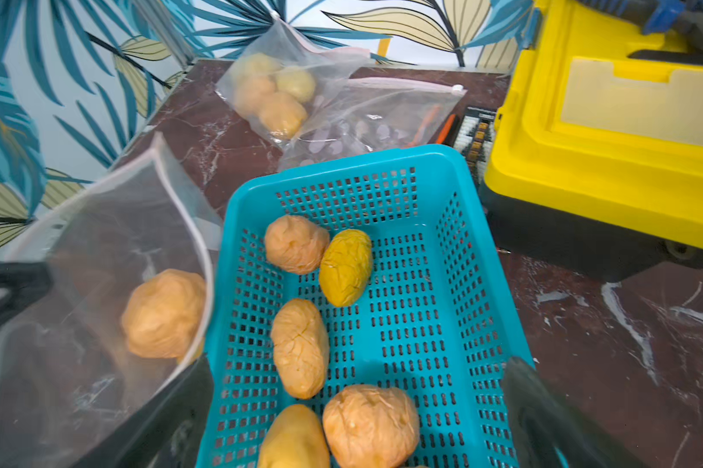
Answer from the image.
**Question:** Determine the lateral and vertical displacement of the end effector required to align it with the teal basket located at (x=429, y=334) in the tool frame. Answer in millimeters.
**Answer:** right 83 and down 180

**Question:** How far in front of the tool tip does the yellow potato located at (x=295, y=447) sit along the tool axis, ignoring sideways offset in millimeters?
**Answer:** 70

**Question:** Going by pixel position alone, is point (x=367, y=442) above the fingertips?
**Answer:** no

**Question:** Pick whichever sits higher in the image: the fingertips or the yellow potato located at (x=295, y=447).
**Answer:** the fingertips

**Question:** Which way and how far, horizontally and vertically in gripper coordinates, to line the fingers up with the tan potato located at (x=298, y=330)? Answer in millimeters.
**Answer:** left 60 and down 150

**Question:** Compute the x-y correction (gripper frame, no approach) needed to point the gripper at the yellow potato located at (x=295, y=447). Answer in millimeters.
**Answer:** left 52 and down 190

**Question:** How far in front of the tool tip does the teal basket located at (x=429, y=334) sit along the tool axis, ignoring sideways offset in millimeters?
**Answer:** 172

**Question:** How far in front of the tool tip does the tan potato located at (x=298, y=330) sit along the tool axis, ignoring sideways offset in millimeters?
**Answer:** 148

